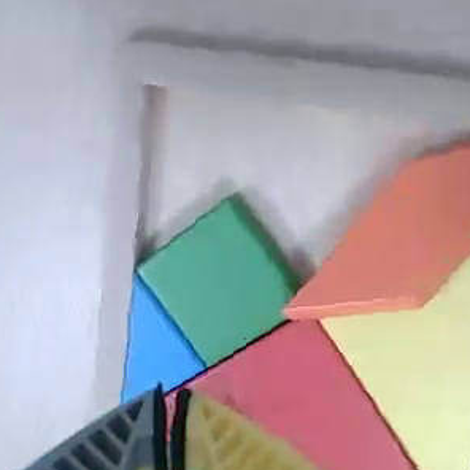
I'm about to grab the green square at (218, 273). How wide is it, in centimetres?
Around 3.7cm
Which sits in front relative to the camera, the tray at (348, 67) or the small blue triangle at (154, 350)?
The tray
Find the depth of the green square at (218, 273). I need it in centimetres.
Around 19.8cm
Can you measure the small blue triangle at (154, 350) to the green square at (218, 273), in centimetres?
Around 3.2cm
